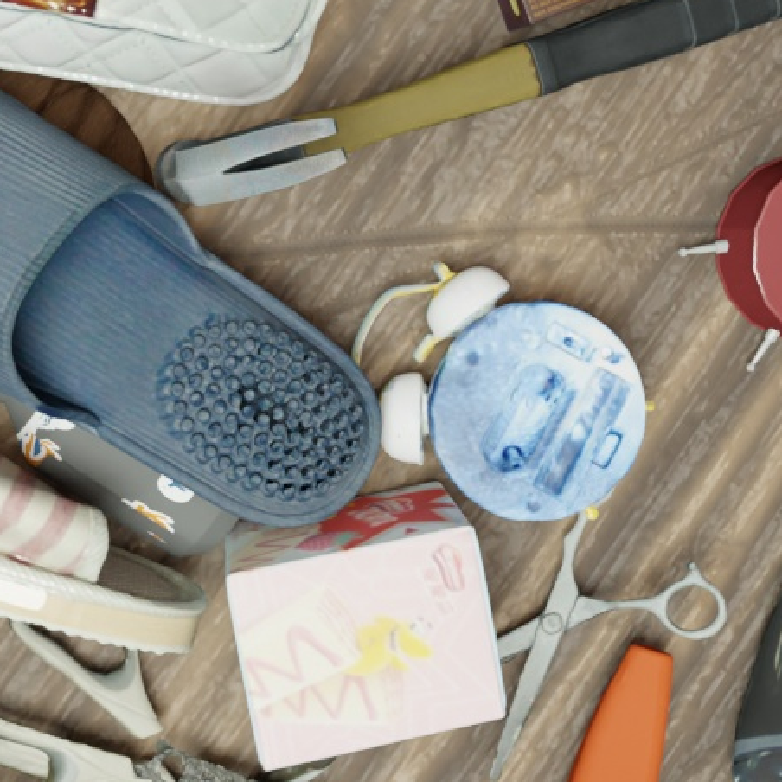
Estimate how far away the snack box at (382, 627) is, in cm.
62.5
